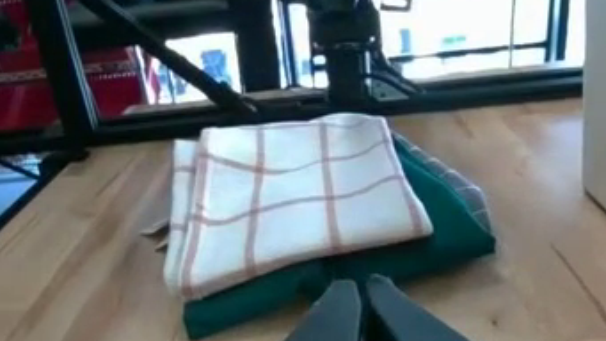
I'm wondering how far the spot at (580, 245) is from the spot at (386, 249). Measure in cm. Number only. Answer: 15.3
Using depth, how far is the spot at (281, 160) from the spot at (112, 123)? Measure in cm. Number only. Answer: 41.8
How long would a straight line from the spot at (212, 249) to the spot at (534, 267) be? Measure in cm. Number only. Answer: 22.7
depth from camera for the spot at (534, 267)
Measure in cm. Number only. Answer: 40.3
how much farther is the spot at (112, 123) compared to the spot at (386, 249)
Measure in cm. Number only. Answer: 41.7
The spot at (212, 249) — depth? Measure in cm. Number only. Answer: 39.1
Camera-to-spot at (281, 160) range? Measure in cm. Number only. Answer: 47.5
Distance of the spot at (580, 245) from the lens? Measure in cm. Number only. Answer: 42.2
